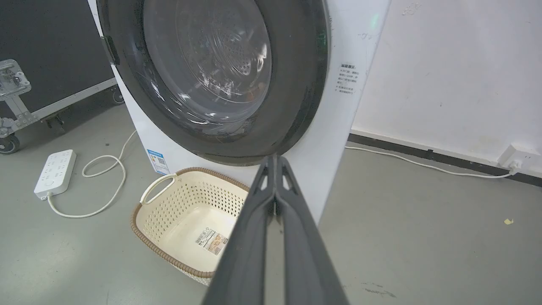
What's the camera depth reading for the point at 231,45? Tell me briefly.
Depth: 41.8 centimetres.
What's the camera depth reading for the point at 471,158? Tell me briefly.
Depth: 81.9 centimetres.
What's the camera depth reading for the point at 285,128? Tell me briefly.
Depth: 38.4 centimetres.
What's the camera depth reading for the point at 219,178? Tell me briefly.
Depth: 60.8 centimetres.
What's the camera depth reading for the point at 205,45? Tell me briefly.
Depth: 44.3 centimetres.
